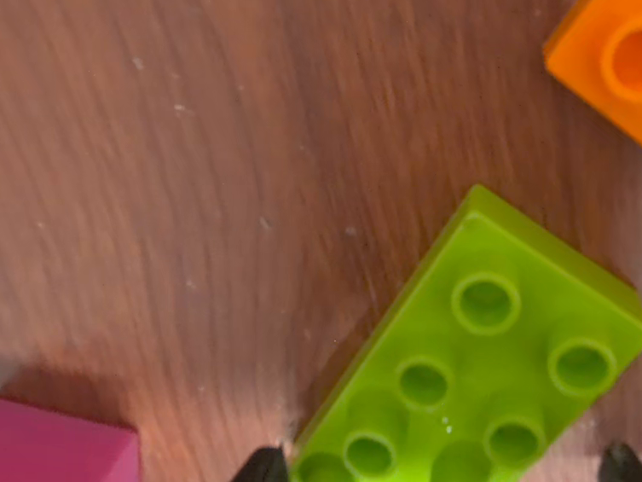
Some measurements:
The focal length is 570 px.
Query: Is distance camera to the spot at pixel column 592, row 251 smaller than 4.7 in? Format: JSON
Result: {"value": true}
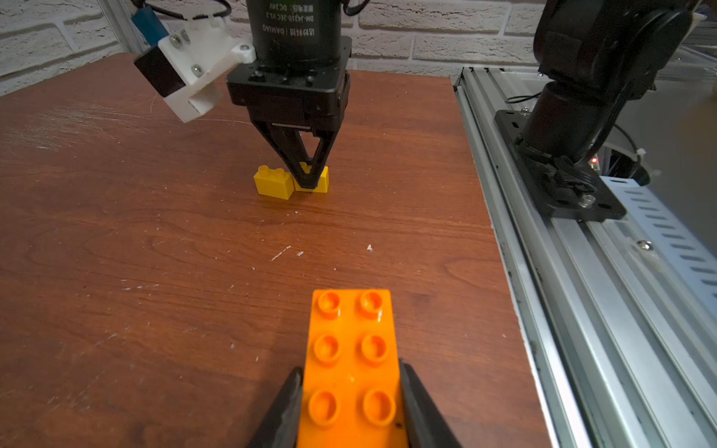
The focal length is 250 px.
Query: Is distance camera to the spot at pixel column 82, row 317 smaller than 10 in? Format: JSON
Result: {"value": true}
